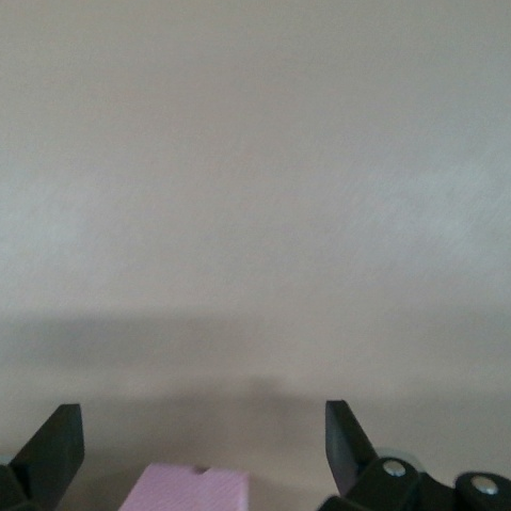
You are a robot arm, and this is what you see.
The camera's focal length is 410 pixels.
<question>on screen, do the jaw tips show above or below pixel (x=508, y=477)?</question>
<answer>above</answer>
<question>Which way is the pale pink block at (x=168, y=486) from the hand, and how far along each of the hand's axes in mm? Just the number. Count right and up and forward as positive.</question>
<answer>[-25, -77, +58]</answer>
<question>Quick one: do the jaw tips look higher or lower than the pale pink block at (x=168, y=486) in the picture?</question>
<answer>higher</answer>
